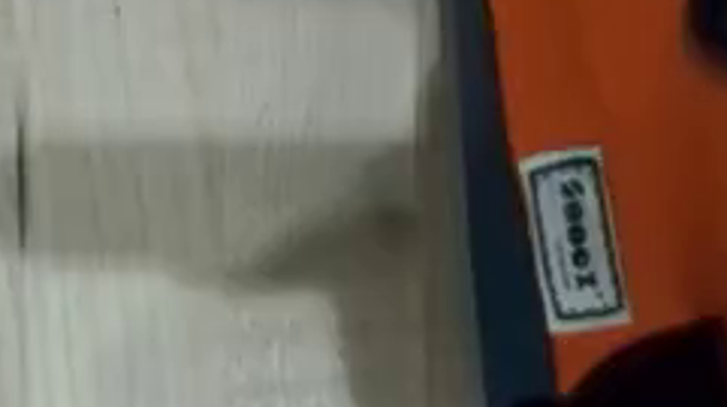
[INFO] the small white label @ (571, 230) long side (m): 0.03
[INFO] the small white label @ (571, 230) z distance from camera (m): 0.21
